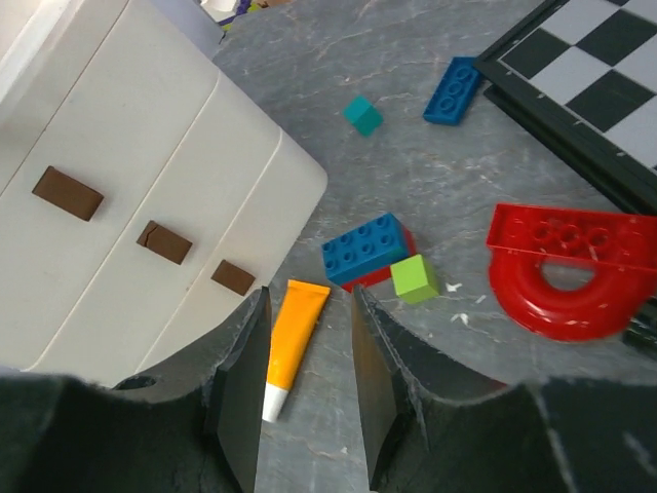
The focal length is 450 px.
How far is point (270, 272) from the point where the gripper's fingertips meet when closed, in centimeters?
27.9

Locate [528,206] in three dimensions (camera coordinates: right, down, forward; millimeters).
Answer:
(130, -26, 293)

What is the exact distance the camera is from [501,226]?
0.305 meters

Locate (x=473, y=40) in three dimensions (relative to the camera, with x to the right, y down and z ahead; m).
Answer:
(0.133, -0.190, 0.411)

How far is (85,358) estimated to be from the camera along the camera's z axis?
333 millimetres

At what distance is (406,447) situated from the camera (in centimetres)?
6.3

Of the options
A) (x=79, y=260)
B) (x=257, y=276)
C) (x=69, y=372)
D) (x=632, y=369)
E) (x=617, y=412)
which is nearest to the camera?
(x=617, y=412)

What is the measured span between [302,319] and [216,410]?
0.995 feet

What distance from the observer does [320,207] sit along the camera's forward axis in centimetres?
43.2

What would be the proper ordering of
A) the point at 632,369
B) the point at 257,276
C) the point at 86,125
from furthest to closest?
the point at 257,276, the point at 86,125, the point at 632,369

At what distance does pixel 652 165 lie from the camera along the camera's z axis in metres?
0.250

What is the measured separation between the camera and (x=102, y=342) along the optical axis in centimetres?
33.5

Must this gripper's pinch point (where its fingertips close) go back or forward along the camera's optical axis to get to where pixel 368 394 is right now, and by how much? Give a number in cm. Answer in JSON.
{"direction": "back", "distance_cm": 4.2}

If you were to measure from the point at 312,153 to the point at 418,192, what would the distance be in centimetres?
14.3

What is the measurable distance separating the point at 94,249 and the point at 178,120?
0.352 feet

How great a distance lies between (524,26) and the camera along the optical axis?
1.112 ft

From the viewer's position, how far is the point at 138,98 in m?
0.288

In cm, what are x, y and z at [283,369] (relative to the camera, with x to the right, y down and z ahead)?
(-3.6, 9.9, 35.6)

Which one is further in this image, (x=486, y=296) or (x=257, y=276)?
(x=257, y=276)

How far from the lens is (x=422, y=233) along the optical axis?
1.174 ft

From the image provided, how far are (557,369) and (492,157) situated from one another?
0.165m

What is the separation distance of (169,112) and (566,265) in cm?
28.3

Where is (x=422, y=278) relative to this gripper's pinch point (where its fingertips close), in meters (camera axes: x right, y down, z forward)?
(0.072, 0.005, 0.165)

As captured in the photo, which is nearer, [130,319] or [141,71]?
[141,71]

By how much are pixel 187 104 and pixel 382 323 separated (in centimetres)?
26.1

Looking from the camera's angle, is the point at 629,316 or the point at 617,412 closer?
the point at 617,412

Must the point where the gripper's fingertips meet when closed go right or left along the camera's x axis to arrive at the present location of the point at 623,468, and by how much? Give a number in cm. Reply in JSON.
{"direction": "right", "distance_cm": 2.7}
